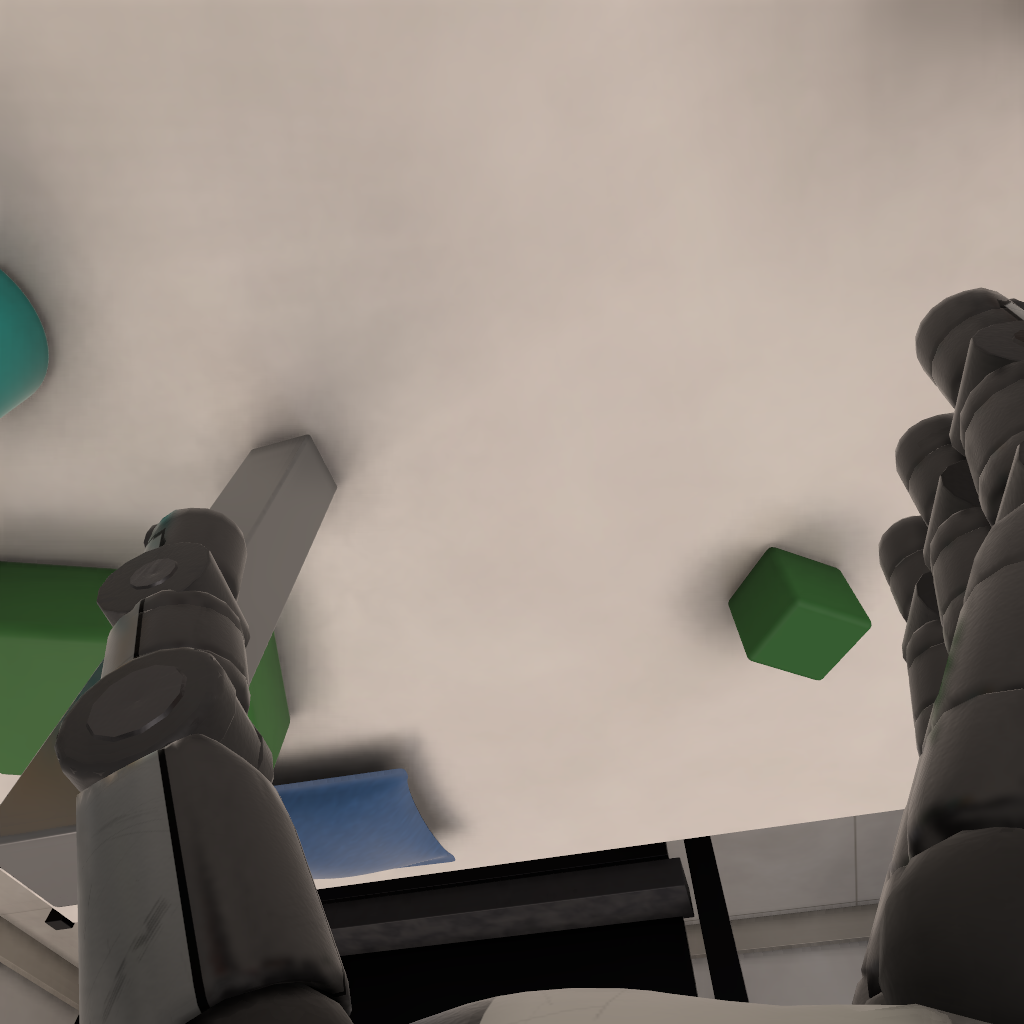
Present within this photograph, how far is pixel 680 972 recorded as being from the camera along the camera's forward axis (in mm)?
1138

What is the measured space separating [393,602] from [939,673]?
34.8 cm

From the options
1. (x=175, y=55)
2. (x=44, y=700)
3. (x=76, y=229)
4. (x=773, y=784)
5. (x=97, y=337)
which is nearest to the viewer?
(x=175, y=55)

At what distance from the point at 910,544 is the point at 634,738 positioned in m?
0.395

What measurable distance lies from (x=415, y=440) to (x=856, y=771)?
0.422 meters

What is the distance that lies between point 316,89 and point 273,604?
21.0cm

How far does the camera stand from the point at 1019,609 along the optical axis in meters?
0.054

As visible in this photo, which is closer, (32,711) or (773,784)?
(32,711)

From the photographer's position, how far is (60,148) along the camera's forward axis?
0.280 m

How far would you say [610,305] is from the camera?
31.2 centimetres

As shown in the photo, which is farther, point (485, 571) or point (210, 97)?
point (485, 571)

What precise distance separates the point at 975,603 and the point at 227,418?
35.2cm

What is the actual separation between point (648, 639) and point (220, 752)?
1.237 ft

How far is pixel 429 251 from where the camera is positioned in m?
0.300

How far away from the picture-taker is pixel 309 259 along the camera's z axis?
304 millimetres

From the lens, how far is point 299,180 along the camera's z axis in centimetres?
28.5

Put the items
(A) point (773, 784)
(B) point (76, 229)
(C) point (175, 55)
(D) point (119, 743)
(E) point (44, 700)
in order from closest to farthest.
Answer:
(D) point (119, 743), (C) point (175, 55), (B) point (76, 229), (E) point (44, 700), (A) point (773, 784)

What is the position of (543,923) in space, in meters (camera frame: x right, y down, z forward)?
(0.058, 0.764, 1.235)

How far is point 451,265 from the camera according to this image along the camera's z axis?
30.4 cm

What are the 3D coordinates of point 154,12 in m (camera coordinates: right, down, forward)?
(-0.136, -0.190, 0.253)

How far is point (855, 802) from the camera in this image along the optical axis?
53.1 cm

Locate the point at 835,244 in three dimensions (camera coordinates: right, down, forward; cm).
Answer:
(14.3, -11.9, 29.5)

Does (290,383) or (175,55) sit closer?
(175,55)
